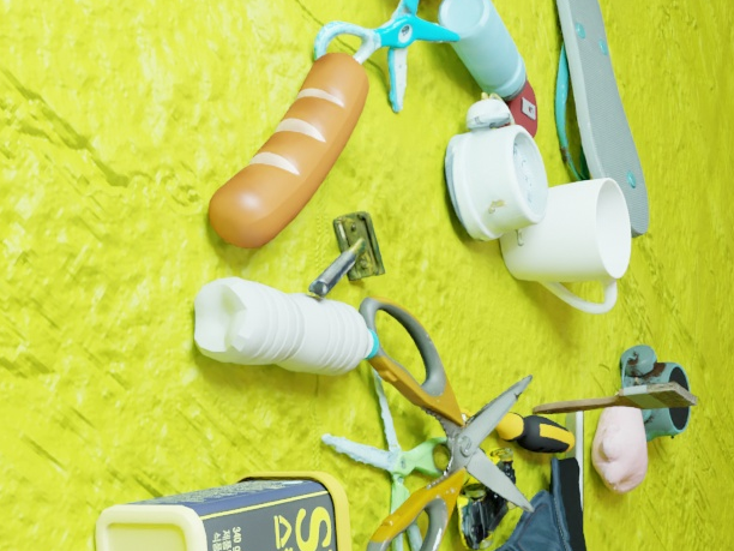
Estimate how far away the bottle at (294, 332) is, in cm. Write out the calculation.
Edges: (194, 315), (372, 338)
Real size across the line of sight ≈ 10.2 cm
Size in pixels = √((372 - 194)² + (338 - 315)²) = 179 px
Focal length ≈ 1100 px
Distance from the camera = focal length · real size / size in pixels = 1100 · 10.2 / 179 = 62.7 cm
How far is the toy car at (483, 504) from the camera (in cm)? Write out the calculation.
Edges: (513, 463), (462, 536)
Real size across the line of sight ≈ 6.7 cm
Size in pixels = √((513 - 462)² + (536 - 463)²) = 89 px
Distance from the camera = focal length · real size / size in pixels = 1100 · 6.7 / 89 = 82.8 cm
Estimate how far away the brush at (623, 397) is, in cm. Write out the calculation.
Edges: (534, 407), (696, 400)
Real size across the line of sight ≈ 13.4 cm
Size in pixels = √((696 - 534)² + (407 - 400)²) = 162 px
Distance from the camera = focal length · real size / size in pixels = 1100 · 13.4 / 162 = 91.0 cm
